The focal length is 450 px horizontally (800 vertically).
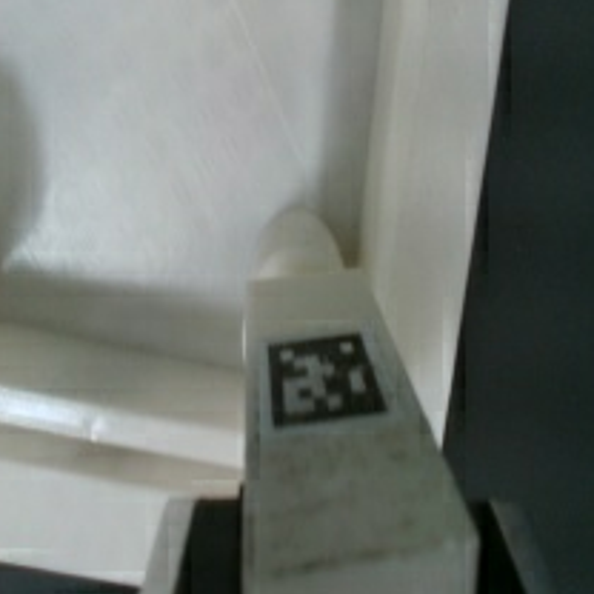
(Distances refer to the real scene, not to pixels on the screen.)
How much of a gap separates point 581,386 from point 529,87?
0.221ft

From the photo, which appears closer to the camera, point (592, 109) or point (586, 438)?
point (592, 109)

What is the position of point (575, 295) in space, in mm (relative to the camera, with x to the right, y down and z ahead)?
(99, 0, 158)

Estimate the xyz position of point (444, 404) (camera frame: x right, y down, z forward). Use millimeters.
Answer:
(43, 18, 132)

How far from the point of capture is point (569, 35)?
142 mm

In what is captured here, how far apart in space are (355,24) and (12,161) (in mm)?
111

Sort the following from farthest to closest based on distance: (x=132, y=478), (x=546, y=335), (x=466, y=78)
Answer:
(x=546, y=335), (x=132, y=478), (x=466, y=78)

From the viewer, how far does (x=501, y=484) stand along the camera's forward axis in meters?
0.171

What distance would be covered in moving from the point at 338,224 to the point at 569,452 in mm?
103

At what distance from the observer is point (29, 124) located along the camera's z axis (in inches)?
5.66

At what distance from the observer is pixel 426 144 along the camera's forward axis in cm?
11.8

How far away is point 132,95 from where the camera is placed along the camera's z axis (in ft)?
0.467

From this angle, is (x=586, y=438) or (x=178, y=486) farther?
(x=586, y=438)

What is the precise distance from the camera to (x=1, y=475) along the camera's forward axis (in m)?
0.137

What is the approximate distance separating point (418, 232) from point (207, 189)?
6.8 centimetres

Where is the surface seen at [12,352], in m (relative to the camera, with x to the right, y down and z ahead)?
(-0.089, 0.010, 0.144)

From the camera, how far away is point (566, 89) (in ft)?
0.477

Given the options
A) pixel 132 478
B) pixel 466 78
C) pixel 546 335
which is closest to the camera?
pixel 466 78

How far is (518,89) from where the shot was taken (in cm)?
14.5

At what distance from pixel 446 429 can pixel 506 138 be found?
62 mm

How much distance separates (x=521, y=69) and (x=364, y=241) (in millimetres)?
60

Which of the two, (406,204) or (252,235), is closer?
(406,204)

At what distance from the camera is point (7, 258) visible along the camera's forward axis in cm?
15.1
